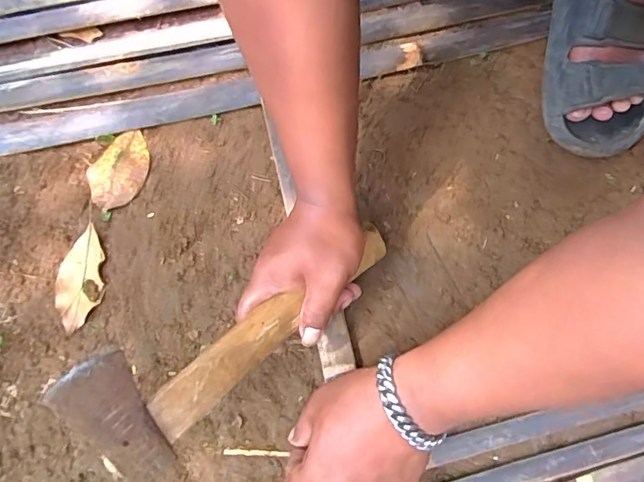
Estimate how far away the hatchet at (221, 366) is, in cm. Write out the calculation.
Endpoints: (55, 413), (386, 249)
Physical span ≈ 28.3 cm
Span in pixels = √((386 - 55)² + (413 - 249)²) = 369 px
Focal length ≈ 480 px
Depth = focal length × physical span / span in pixels = 480 × 28.3 / 369 = 36.8 cm
